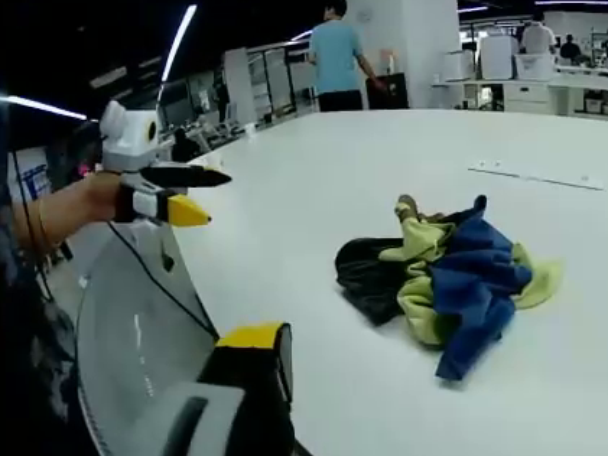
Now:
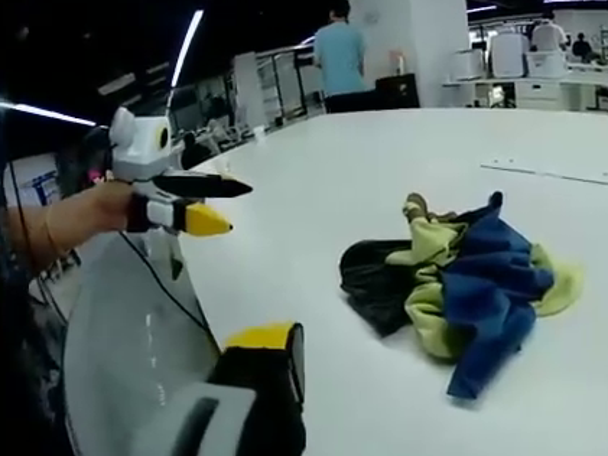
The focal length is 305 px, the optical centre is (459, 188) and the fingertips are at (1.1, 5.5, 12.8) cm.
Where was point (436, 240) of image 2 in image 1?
[426, 238]
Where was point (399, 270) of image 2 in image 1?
[391, 266]
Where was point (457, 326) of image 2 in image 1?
[445, 316]
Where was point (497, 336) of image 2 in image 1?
[480, 325]
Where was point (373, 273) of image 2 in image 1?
[367, 268]
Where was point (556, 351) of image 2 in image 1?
[536, 340]
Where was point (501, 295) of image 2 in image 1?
[484, 288]
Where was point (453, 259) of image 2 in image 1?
[441, 255]
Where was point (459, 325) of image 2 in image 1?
[447, 314]
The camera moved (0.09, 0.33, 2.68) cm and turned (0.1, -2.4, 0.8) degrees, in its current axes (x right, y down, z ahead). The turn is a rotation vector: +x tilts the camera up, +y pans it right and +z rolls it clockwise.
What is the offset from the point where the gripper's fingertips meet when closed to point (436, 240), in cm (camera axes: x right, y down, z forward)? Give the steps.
Match in image 1: (426, 238)
Lens distortion: small
Corrected for the turn = (426, 238) rotated by (-0.1, 2.4, -0.8) degrees = (440, 239)
Shift in x = 440 − 436 = 4 px, too small to triangulate
Depth ≈ 28.5 cm
Right of the camera = (x − centre x) × depth ÷ focal length = (436 − 459) × 28.5 ÷ 305 = -2.1 cm
Down from the camera = (y − centre y) × depth ÷ focal length = (240 − 188) × 28.5 ÷ 305 = 4.9 cm
Offset = (right, down, depth) − fingertips = (-2.1, 4.9, 28.5) − (1.1, 5.5, 12.8) = (-3.2, -0.6, 15.7) cm
Between the fingers? no
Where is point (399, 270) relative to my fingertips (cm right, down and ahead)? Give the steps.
Match in image 1: (391, 266)
Lens distortion: small
Corrected for the turn = (391, 266) rotated by (-0.1, 2.4, -0.8) degrees = (405, 267)
Shift in x = 405 − 399 = 6 px, too small to triangulate
Depth ≈ 30.6 cm
Right of the camera ≈ -6.3 cm
Down from the camera ≈ 8.6 cm
Offset = (right, down, depth) − fingertips = (-6.3, 8.6, 30.6) − (1.1, 5.5, 12.8) = (-7.4, 3.1, 17.8) cm
Between the fingers? no
